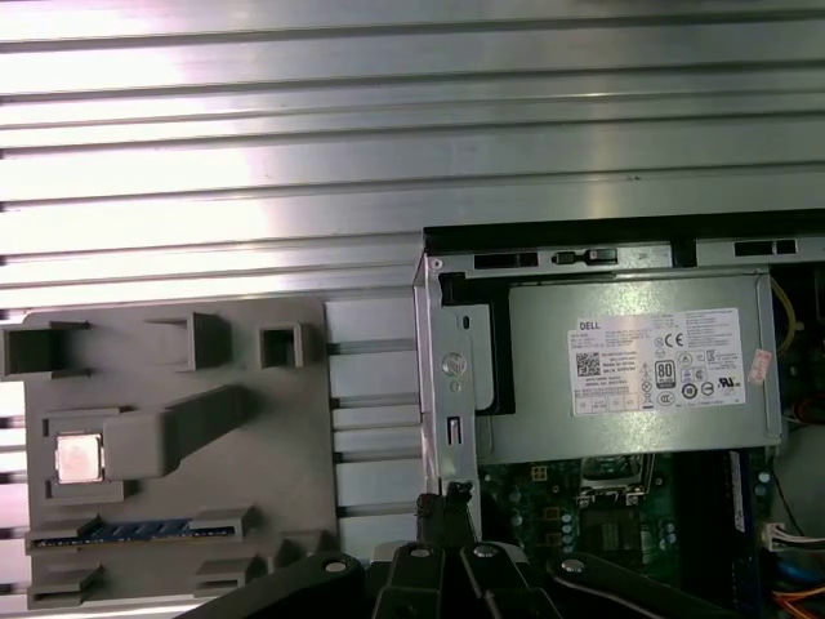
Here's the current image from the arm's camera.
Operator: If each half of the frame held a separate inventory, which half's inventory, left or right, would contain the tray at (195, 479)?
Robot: Left
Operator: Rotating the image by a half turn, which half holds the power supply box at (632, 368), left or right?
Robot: Left
